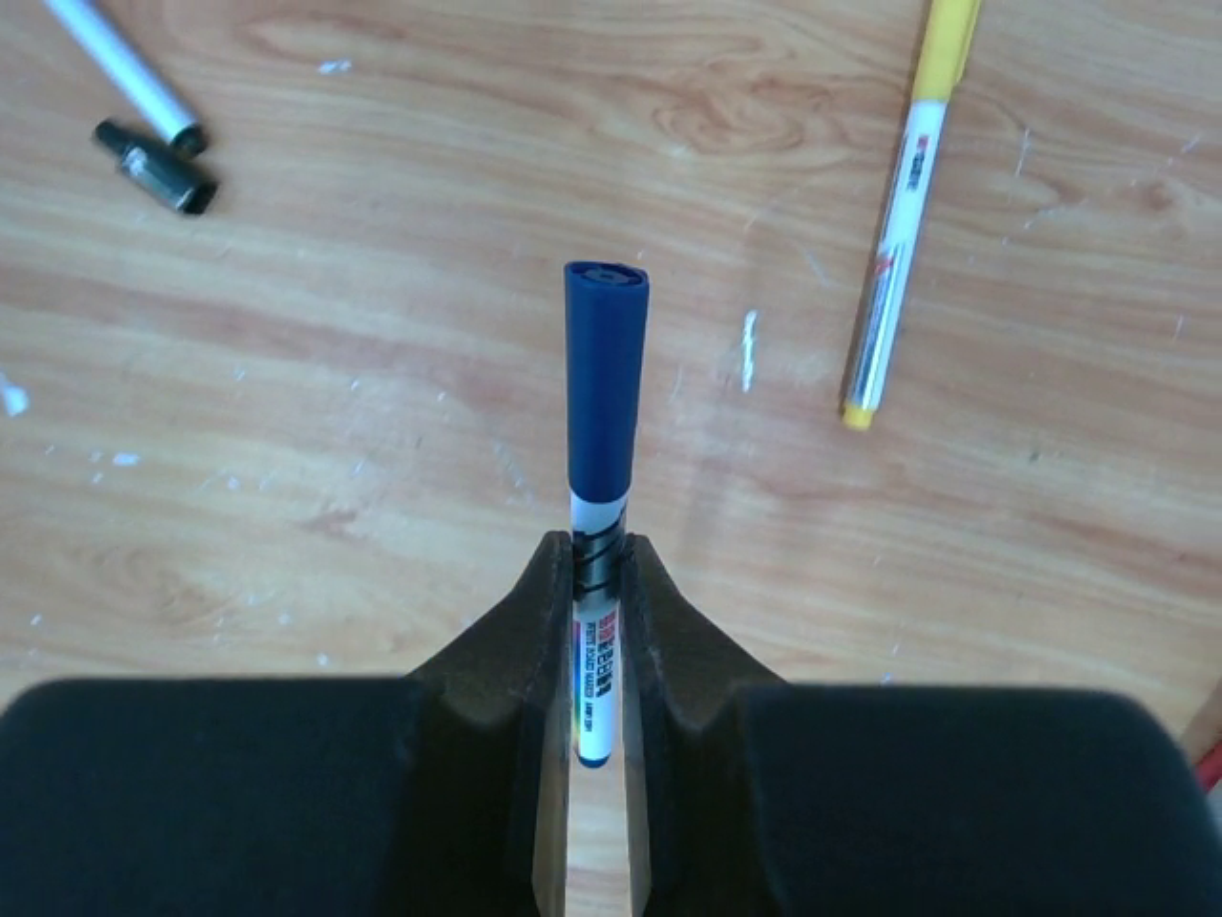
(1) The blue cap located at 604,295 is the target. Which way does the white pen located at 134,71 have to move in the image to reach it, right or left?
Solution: Right
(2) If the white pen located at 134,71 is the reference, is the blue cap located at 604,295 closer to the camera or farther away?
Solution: Closer
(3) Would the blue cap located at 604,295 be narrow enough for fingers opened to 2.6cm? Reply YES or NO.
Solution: YES
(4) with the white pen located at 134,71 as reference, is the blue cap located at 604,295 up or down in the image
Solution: Down
